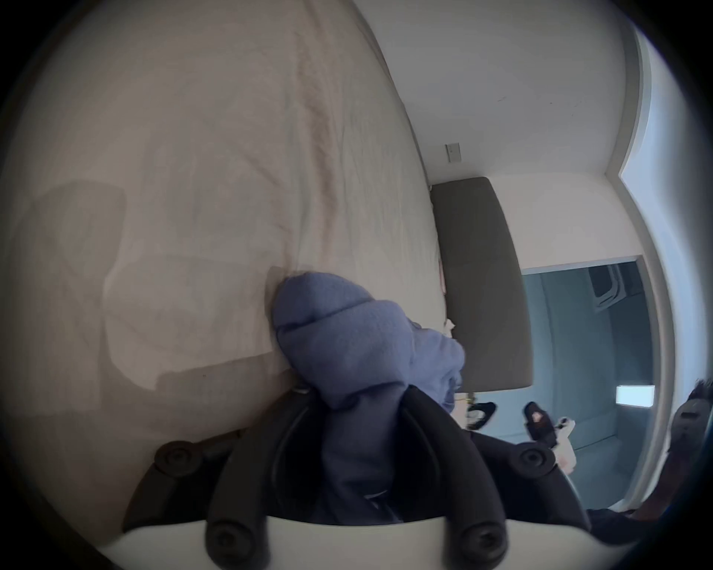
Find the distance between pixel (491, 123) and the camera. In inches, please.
Approx. 35.7 in
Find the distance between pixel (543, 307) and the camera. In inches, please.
Approx. 143.4 in
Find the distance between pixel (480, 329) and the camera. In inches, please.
Approx. 39.4 in
